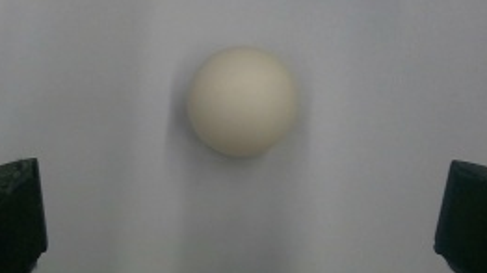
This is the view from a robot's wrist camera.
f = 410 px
Q1. How wide is the white ball from the gripper's point of view?
A1. 0.039m

Q2. camera to the white ball distance pls
A2. 0.135m

